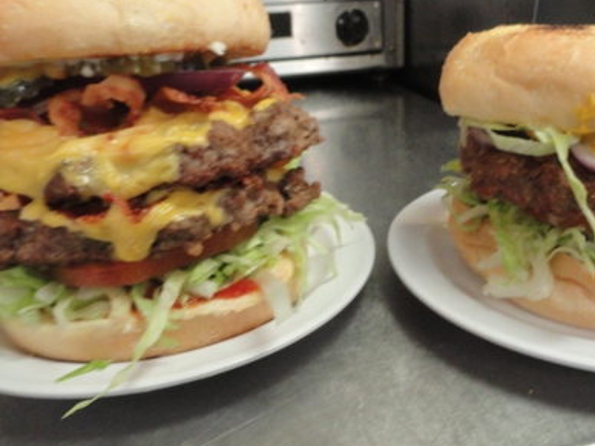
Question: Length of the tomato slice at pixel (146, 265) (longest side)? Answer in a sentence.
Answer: At its longest, the tomato slice at pixel (146, 265) measures roughly 6.7 centimeters.

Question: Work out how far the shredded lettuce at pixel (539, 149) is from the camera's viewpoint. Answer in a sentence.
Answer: The range from the camera to the shredded lettuce at pixel (539, 149) is 24.8 centimeters.

